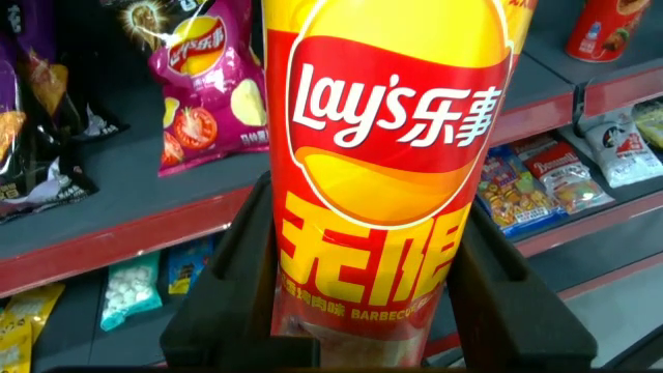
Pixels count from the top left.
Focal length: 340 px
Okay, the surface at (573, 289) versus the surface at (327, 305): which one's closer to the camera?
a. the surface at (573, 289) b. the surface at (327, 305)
b
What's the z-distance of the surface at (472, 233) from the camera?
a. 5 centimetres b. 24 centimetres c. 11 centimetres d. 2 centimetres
c
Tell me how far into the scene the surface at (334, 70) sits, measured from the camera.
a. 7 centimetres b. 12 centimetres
a
